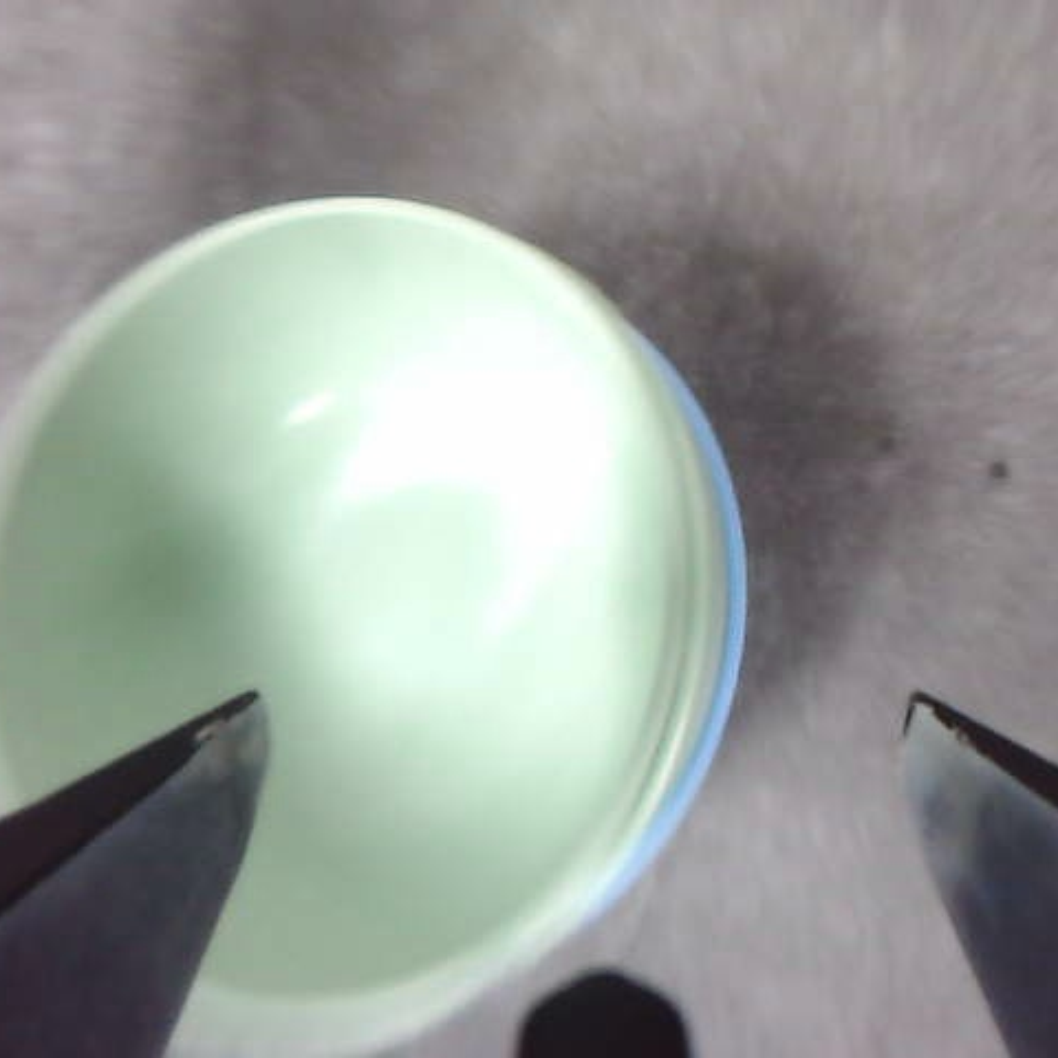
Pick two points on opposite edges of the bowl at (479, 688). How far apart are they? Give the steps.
Real size ~ 13.5 cm
Edge pixels: (92, 308), (594, 912)
Size in the image = sqrt((594 - 92)**2 + (912 - 308)**2) = 785 px
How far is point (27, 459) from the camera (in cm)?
18.2
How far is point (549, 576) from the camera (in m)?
0.198
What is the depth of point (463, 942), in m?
0.156
